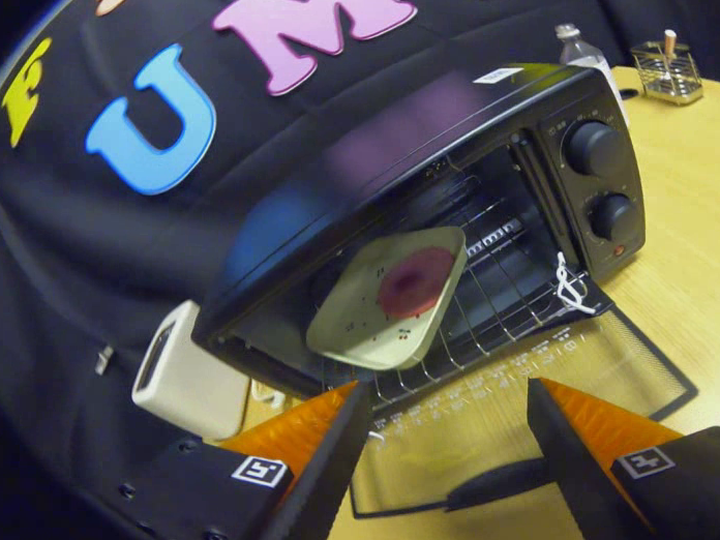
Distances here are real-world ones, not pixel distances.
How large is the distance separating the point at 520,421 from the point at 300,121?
0.700 m

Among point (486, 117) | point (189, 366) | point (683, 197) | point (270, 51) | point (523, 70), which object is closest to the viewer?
point (486, 117)

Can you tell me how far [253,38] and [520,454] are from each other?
862mm

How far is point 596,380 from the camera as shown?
0.194 m

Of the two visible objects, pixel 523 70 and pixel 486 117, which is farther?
pixel 523 70

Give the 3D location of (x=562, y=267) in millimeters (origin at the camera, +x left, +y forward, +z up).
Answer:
(-146, 216, 1)

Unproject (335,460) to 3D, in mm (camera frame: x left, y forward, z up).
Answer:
(12, 96, -72)

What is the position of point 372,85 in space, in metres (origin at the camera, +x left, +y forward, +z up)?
(-0.004, 0.614, 0.439)

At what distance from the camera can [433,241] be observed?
0.285 metres

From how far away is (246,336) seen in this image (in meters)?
0.239

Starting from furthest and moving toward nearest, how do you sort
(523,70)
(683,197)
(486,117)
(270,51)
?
(270,51)
(683,197)
(523,70)
(486,117)

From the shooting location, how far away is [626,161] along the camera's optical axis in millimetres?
153

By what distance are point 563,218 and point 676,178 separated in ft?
0.741

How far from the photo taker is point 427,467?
23.6 centimetres

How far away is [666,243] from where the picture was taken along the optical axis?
0.690 ft

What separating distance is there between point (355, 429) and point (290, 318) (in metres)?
0.187

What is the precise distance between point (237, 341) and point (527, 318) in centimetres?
21.3

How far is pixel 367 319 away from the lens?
0.267 meters

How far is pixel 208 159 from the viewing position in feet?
2.173

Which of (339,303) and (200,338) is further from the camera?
(339,303)

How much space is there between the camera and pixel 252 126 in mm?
641

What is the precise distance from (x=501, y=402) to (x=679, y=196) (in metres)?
0.299

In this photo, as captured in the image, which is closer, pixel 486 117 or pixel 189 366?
pixel 486 117
